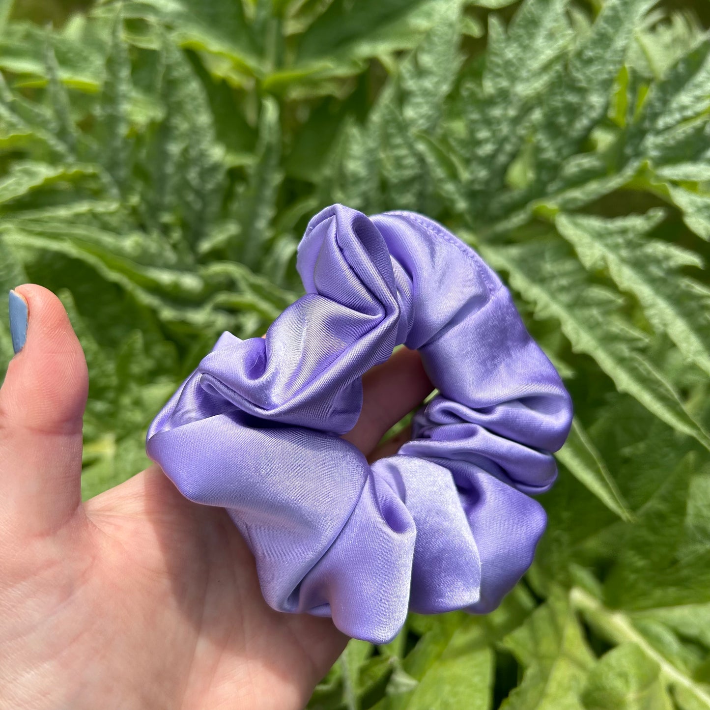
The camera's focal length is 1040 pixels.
**Question:** what's the real distance point <519, 208> to the lilac satin scrunchie at <317, 396>
Tell me briefly.
**Answer:** I'd say 0.109 m.

**Question:** Could you figure out which of point <364, 500> and point <519, 208> is farther away? Tell me briefly.
**Answer:** The more distant is point <519, 208>.

**Question:** Where along the depth axis is the lilac satin scrunchie at <317, 396>, counting from the camera? Tell me briefly.
**Answer:** Around 0.234 m.

